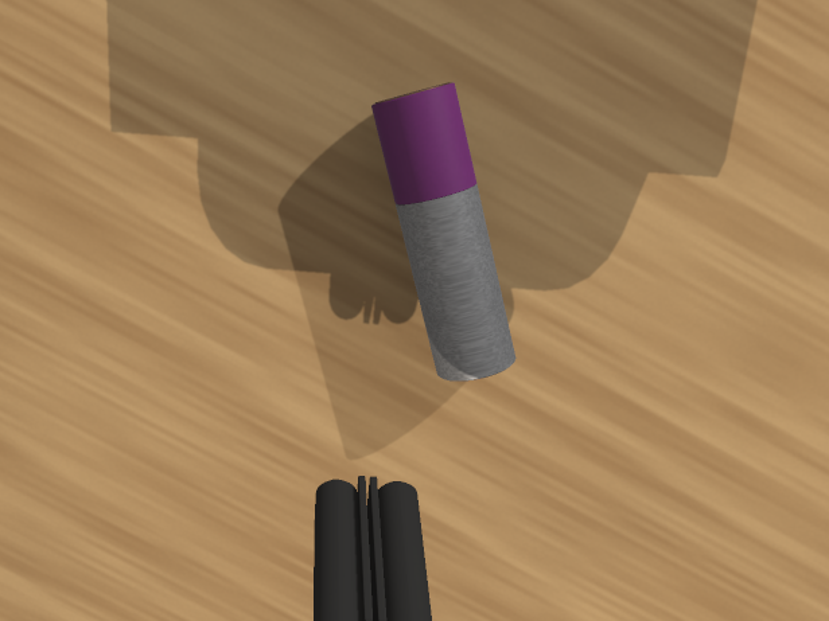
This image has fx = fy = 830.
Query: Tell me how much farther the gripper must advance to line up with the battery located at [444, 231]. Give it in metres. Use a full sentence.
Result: For the fingertips to be even with the battery located at [444, 231], the arm must advance 0.032 metres.
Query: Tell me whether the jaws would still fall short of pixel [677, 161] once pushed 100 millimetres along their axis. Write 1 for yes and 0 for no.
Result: 0
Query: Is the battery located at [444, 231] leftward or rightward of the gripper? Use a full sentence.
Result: In the photo, the battery located at [444, 231] is found to the right of the gripper.
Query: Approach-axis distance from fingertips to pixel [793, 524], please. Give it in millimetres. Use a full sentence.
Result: In the pointing direction, the distance still to close between the jaws and pixel [793, 524] is 20 millimetres.
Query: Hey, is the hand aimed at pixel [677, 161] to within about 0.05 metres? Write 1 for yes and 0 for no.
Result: 0
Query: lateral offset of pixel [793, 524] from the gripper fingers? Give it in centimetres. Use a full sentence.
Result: The TCP must translate sideways to align with pixel [793, 524], by 8.5 centimetres to the right.
